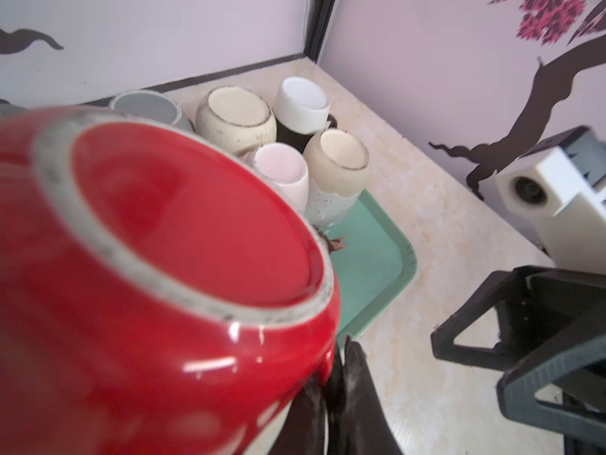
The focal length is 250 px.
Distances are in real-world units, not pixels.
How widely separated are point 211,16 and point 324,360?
0.55 metres

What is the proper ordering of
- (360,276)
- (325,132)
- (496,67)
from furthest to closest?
(496,67), (360,276), (325,132)

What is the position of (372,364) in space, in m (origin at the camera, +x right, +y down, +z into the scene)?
(0.080, 0.143, 0.283)

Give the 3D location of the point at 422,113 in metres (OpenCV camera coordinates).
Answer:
(0.291, -0.256, 0.577)

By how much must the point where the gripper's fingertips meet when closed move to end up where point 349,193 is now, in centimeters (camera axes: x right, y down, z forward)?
(4.7, -8.6, 20.6)

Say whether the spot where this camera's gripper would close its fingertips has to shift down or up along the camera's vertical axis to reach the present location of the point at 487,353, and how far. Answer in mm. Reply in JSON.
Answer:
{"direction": "down", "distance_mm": 34}

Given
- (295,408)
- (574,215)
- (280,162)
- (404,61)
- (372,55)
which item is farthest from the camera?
(372,55)

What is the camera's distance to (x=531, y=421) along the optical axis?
106mm

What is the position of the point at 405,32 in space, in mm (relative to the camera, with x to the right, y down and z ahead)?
(226, -397, 520)

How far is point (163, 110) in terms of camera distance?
0.24 meters

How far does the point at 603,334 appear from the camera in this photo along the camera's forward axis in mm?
100

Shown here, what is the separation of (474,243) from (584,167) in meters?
0.36

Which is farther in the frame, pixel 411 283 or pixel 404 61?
pixel 404 61

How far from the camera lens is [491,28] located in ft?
1.39

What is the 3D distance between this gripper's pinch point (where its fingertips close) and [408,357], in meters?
0.25

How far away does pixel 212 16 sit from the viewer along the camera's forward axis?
0.44m

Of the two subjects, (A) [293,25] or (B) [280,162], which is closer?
(B) [280,162]

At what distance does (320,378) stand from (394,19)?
0.67 meters

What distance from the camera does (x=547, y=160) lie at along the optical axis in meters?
0.13

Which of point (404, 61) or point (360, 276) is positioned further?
point (404, 61)

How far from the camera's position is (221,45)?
483mm

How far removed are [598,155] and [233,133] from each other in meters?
0.28

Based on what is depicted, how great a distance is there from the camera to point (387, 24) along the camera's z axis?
53.6cm

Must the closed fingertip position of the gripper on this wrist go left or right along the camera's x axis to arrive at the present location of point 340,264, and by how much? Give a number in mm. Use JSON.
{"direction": "right", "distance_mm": 41}

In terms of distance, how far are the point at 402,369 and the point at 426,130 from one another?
1.695 ft

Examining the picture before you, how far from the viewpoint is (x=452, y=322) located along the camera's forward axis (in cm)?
16.5

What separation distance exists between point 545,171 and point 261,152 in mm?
215
